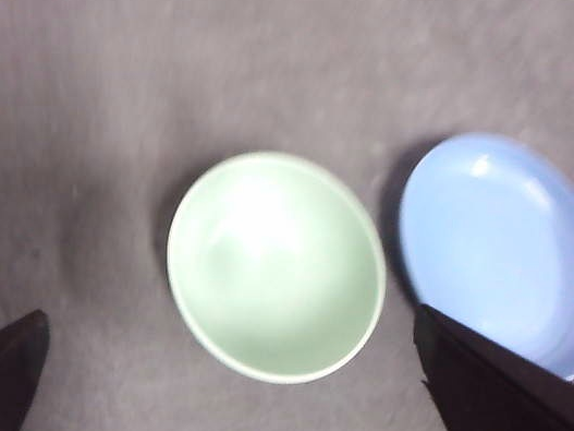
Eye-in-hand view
| lateral gap from the gripper to the bowl at pixel (277, 265) | right by 3.0 centimeters |
| the plate at pixel (487, 247) axial distance ahead of gripper | 26.4 centimeters |
| required lateral move for the plate at pixel (487, 247) | right |
| camera-to-bowl at pixel (277, 265) distance | 34.8 centimeters |
